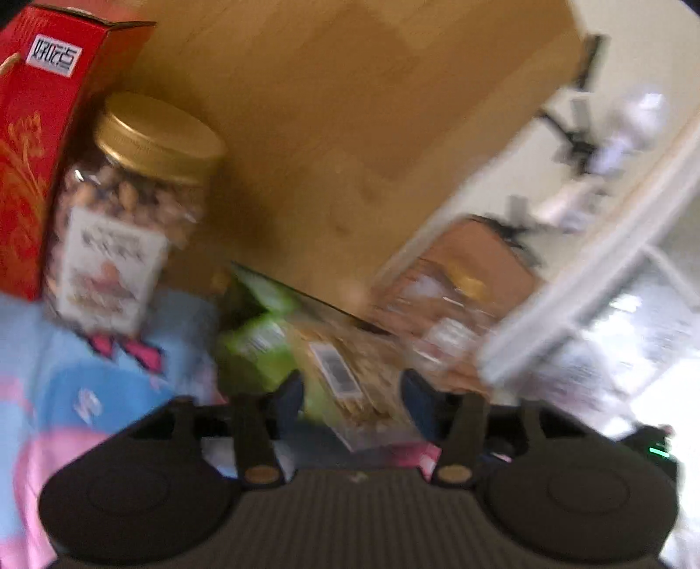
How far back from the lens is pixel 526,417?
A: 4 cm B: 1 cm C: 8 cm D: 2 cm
C
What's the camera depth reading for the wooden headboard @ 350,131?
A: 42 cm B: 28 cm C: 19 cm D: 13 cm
B
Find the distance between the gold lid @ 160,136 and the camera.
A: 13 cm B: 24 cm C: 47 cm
A
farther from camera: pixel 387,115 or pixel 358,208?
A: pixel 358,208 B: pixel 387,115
A
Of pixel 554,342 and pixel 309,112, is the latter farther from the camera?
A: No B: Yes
A
